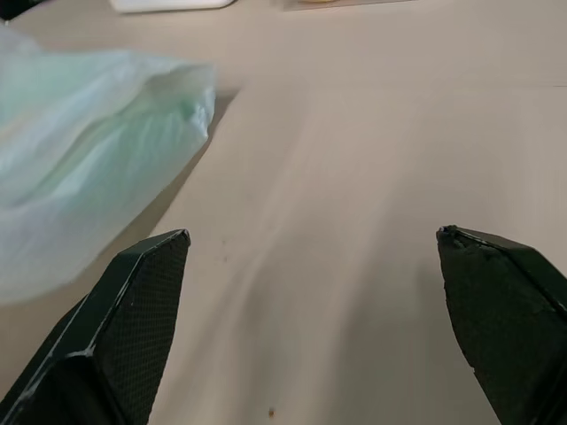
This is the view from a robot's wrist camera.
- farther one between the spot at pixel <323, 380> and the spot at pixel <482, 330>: The spot at pixel <323, 380>
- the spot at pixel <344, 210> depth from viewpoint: 168 mm
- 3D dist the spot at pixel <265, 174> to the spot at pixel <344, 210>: 55 mm
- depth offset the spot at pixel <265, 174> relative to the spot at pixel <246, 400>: 76 mm
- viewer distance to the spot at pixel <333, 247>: 156 mm
